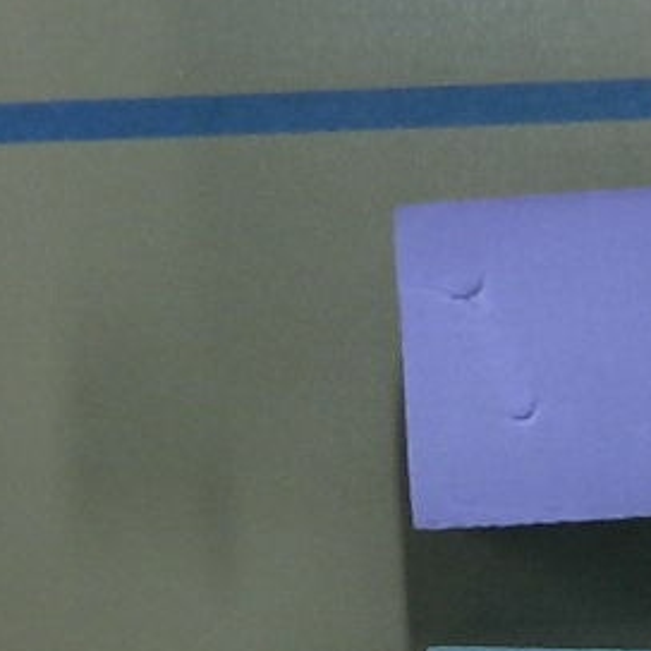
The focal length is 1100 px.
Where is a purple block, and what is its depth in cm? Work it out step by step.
Location: (570, 362)
Edge pixels: (560, 194), (581, 519)
Size in pixels = sqrt((581 - 560)**2 + (519 - 194)**2) = 326 px
Real size ~ 6.0 cm
Distance = focal length * real size / size in pixels = 1100 * 6.0 / 326 = 20.2 cm
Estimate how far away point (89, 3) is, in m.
0.277
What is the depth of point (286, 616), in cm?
26.3
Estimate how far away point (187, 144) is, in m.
0.273
